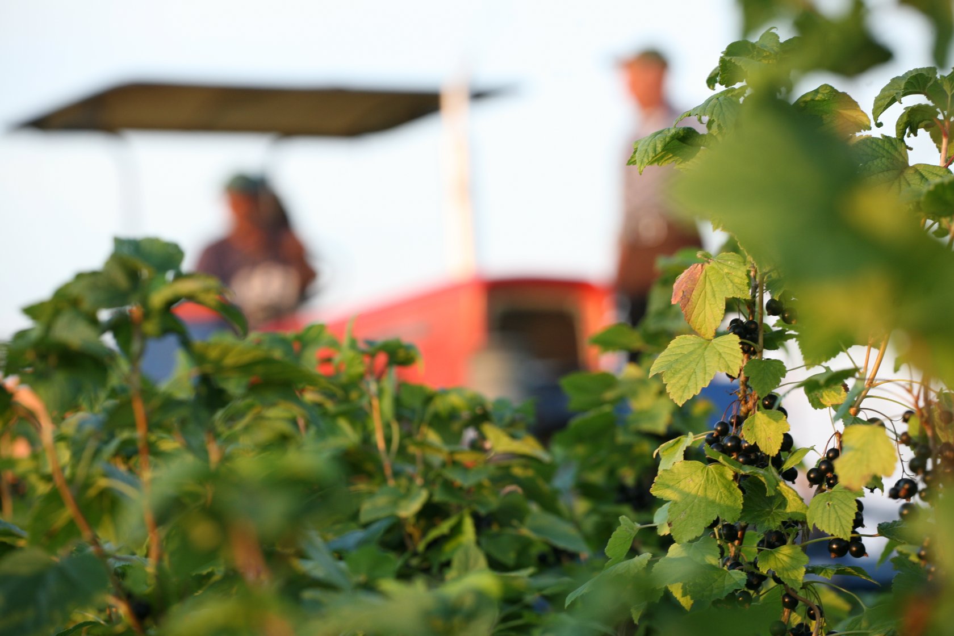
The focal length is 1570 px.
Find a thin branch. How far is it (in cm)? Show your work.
Pixel: (142, 439)
Edge pixels: (133, 307), (154, 570)
Span in pixels = √((154 − 133)² + (570 − 307)²) = 264 px
Actual span ≈ 23.4 cm
Distance = focal length × actual span / span in pixels = 1570 × 23.4 / 264 = 139.2 cm
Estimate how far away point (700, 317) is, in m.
1.639
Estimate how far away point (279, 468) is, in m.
1.253
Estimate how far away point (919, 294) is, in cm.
105.2
